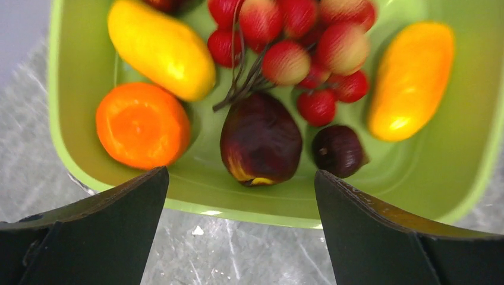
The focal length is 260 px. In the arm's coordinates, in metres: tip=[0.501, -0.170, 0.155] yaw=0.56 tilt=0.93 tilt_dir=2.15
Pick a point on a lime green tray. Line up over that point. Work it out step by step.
Lime green tray: pixel (427, 172)
Spot straight below the gripper: (246, 168)
Error right in the picture ≈ 0.169 m
Error up in the picture ≈ -0.005 m
Picture right, in the arm's axes = (cos(yaw), sin(yaw)) = (cos(0.56), sin(0.56)) = (0.847, 0.531)
Picture up, in the arm's axes = (-sin(yaw), cos(yaw)) = (-0.531, 0.847)
Move = error right · picture right + error up · picture up = 0.169 · (0.847, 0.531) + (-0.005) · (-0.531, 0.847) = (0.146, 0.086) m
New position = tip + move = (0.501, -0.170) + (0.146, 0.086) = (0.647, -0.084) m
Distance to move = √(0.146² + 0.086²) = 0.169 m
Lined up to begin with (within 0.02 m)? 0.169 ≥ 0.02, so no
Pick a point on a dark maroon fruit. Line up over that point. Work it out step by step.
Dark maroon fruit: pixel (340, 157)
Spot straight below the gripper: (246, 168)
Error right in the picture ≈ 0.083 m
Error up in the picture ≈ 0.010 m
Picture right, in the arm's axes = (cos(yaw), sin(yaw)) = (cos(0.56), sin(0.56)) = (0.847, 0.531)
Picture up, in the arm's axes = (-sin(yaw), cos(yaw)) = (-0.531, 0.847)
Move = error right · picture right + error up · picture up = 0.083 · (0.847, 0.531) + 0.010 · (-0.531, 0.847) = (0.065, 0.053) m
New position = tip + move = (0.501, -0.170) + (0.065, 0.053) = (0.566, -0.117) m
Distance to move = √(0.065² + 0.053²) = 0.084 m
Lined up to begin with (within 0.02 m)? 0.084 ≥ 0.02, so no
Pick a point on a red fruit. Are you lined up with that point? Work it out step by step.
Red fruit: pixel (286, 59)
Spot straight below the gripper: (246, 168)
Error right in the picture ≈ 0.031 m
Error up in the picture ≈ 0.085 m
Picture right, in the arm's axes = (cos(yaw), sin(yaw)) = (cos(0.56), sin(0.56)) = (0.847, 0.531)
Picture up, in the arm's axes = (-sin(yaw), cos(yaw)) = (-0.531, 0.847)
Move = error right · picture right + error up · picture up = 0.031 · (0.847, 0.531) + 0.085 · (-0.531, 0.847) = (-0.019, 0.088) m
New position = tip + move = (0.501, -0.170) + (-0.019, 0.088) = (0.482, -0.082) m
Distance to move = √((-0.019)² + 0.088²) = 0.090 m
Lined up (within 0.02 m)? 0.090 ≥ 0.02, so no
